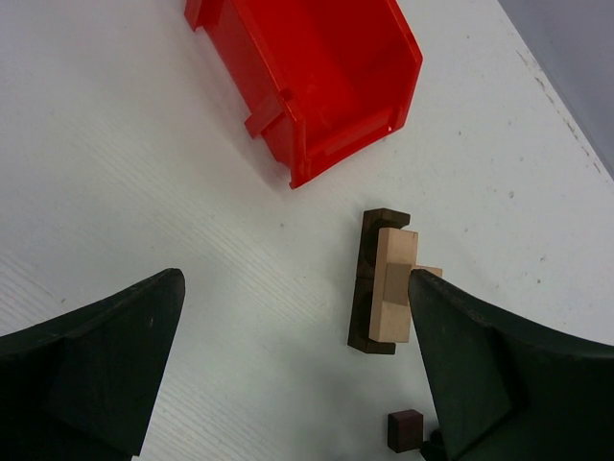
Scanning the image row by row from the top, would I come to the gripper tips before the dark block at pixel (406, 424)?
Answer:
yes
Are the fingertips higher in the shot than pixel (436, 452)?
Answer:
yes
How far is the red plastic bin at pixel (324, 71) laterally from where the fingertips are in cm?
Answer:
2.0 centimetres to the right
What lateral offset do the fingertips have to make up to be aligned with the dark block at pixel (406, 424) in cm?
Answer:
9.3 centimetres to the right
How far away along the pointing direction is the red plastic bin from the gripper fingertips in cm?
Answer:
24.7 centimetres
